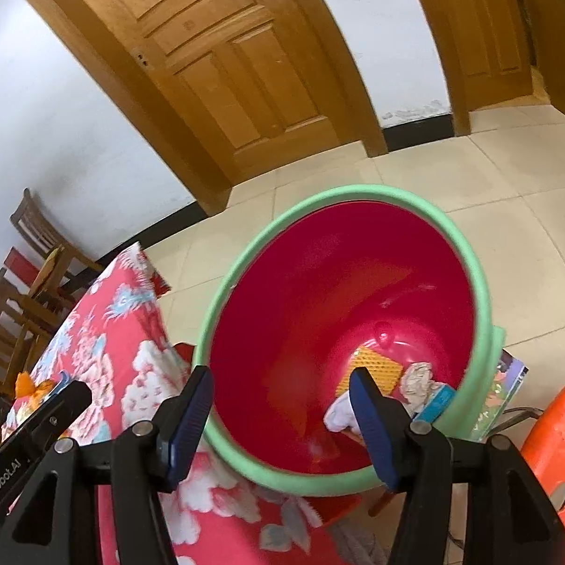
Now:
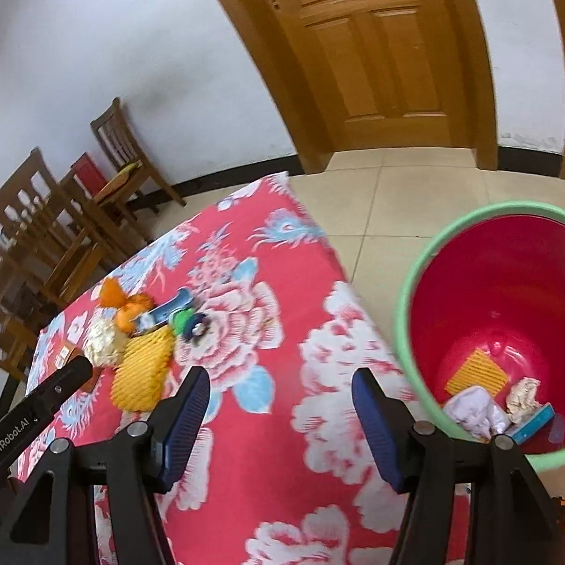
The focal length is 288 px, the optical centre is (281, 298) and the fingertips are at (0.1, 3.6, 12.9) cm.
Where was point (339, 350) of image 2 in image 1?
[140, 399]
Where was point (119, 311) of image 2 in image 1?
[31, 398]
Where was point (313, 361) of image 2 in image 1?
[127, 410]
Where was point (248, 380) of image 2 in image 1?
[99, 433]
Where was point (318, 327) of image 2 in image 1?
[130, 383]
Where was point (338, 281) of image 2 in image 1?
[143, 341]
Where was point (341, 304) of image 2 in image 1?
[142, 361]
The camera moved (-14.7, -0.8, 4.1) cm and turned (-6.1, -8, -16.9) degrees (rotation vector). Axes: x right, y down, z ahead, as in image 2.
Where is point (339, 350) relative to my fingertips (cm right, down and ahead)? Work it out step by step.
In image 1: (140, 399)
Lens distortion: too large to triangulate
Estimated depth ≈ 19.6 cm
Right of the camera = (x - centre x) · depth / focal length = (339 - 281) · 19.6 / 288 = 3.9 cm
Down from the camera = (y - centre y) · depth / focal length = (350 - 298) · 19.6 / 288 = 3.5 cm
Offset = (right, down, depth) - fingertips = (3.9, 3.5, 19.6) - (0.1, 3.6, 12.9) = (3.8, -0.1, 6.7) cm
Between the fingers? no
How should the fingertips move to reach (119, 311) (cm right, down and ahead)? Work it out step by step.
In image 1: (31, 398)
Lens distortion: too large to triangulate
Estimated depth ≈ 27.6 cm
Right of the camera ≈ -17.6 cm
Down from the camera ≈ 1.4 cm
Offset = (right, down, depth) - fingertips = (-17.6, 1.4, 27.6) - (0.1, 3.6, 12.9) = (-17.7, -2.2, 14.7) cm
Between the fingers? no
